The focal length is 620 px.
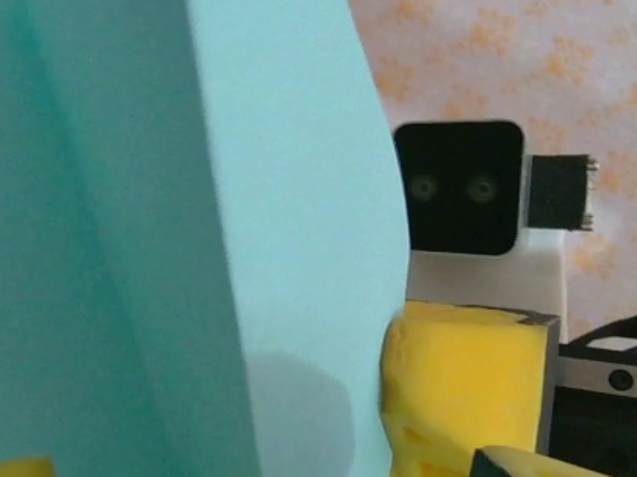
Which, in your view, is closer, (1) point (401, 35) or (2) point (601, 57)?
(2) point (601, 57)

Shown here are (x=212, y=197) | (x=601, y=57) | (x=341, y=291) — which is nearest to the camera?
(x=212, y=197)

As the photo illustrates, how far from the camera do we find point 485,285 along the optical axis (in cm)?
19.9

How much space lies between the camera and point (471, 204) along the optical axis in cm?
19.8

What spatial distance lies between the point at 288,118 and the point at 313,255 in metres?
0.020

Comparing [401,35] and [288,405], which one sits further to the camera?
[401,35]

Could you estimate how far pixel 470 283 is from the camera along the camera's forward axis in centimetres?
20.1

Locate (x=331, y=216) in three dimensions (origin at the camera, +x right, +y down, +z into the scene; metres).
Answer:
(0.002, -0.003, 0.091)

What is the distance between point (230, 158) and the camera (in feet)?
0.237

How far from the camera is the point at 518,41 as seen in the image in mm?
725

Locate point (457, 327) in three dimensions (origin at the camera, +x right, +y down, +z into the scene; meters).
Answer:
(0.026, 0.017, 0.116)

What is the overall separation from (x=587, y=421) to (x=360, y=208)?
4.42 inches

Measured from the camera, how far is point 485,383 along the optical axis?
116 mm

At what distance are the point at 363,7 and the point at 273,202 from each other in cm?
74.4

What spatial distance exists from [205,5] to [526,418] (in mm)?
93

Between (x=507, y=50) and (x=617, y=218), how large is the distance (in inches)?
8.77

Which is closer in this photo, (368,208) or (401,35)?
(368,208)

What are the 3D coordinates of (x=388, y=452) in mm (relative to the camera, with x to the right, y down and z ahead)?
(13, 41, 120)

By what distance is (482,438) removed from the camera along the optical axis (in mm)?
113

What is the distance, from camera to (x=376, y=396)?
11.1 cm

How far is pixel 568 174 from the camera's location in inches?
7.47

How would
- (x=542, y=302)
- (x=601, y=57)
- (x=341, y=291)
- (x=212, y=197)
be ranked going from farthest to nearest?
(x=601, y=57)
(x=542, y=302)
(x=341, y=291)
(x=212, y=197)
